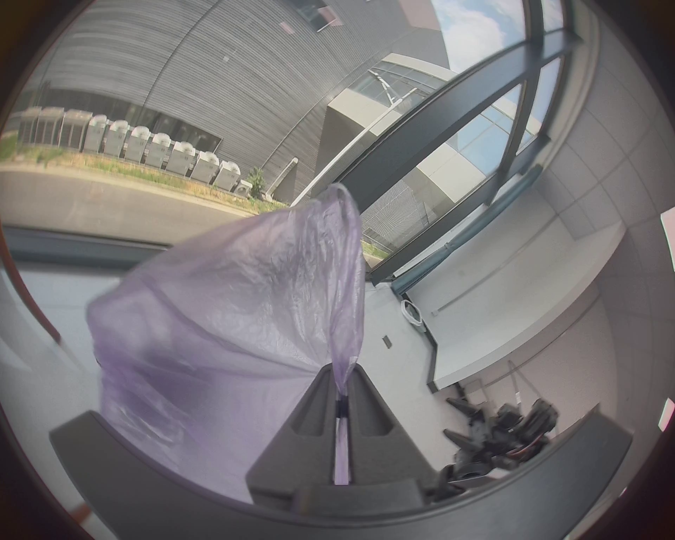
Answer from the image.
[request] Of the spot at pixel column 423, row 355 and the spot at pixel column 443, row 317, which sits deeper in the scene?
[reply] The spot at pixel column 443, row 317 is further away.
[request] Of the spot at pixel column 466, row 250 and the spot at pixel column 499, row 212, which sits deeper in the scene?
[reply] The spot at pixel column 466, row 250 is further away.
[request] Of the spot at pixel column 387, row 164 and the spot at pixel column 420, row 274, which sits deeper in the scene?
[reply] The spot at pixel column 420, row 274 is further away.
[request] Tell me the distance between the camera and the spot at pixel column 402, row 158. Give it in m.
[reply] 0.57 m, roughly.
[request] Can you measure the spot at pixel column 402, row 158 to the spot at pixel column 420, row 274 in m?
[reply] Roughly 2.27 m.
